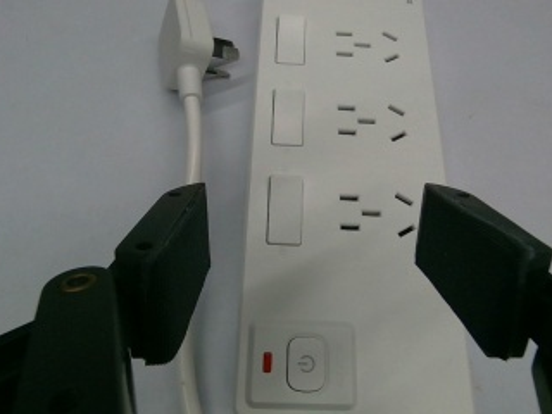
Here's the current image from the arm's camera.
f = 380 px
Question: In the actual world, the spot at pixel column 225, row 130 is how far from the spot at pixel column 387, row 150?
A) 4.9 cm
B) 8.2 cm
Answer: B)

Question: Estimate the camera's range to the spot at pixel column 257, row 326.
A) 13.5 cm
B) 47.4 cm
C) 25.3 cm
Answer: A)

Question: Length of the straight line joining the spot at pixel column 121, row 209 and the spot at pixel column 271, row 75?
A) 17.0 cm
B) 9.4 cm
Answer: B)

Question: distance camera the spot at pixel column 387, row 150
A) 9.7 cm
B) 16.4 cm
Answer: B)

Question: Looking at this photo, is the spot at pixel column 271, row 75 or the spot at pixel column 440, row 50 farther from where the picture was taken?
A) the spot at pixel column 271, row 75
B) the spot at pixel column 440, row 50
Answer: B)

Question: Kindly provide the distance between the spot at pixel column 313, row 114 and the spot at pixel column 440, row 50.
A) 21.6 cm
B) 31.3 cm
C) 10.3 cm
D) 14.9 cm
Answer: C)

Question: Distance of the spot at pixel column 225, row 130 from the lens?
A) 109.2 cm
B) 34.3 cm
C) 19.3 cm
D) 61.3 cm
Answer: C)

